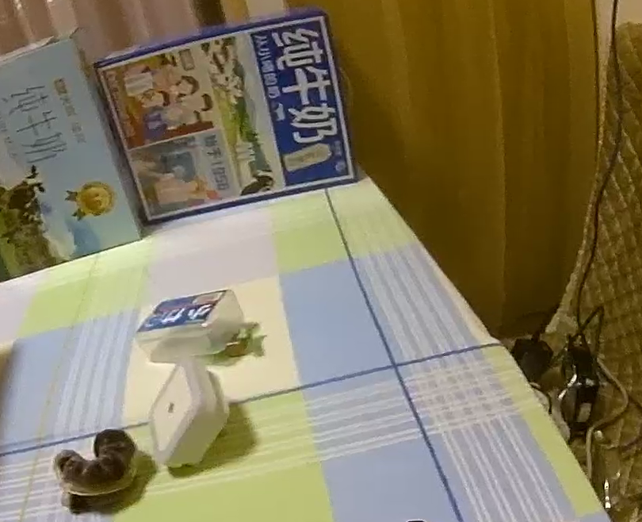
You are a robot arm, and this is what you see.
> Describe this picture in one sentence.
A table with a checked cloth holds two milk cartons, a small clear plastic box, a white block-like object and a dark curled fabric item, with a yellow-brown curtain behind and cables at the right.
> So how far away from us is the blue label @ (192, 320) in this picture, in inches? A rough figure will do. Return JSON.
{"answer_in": 19}
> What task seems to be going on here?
Possibly tidying small items on a table
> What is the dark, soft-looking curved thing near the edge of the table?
It looks like a dark velvet scrunchie.
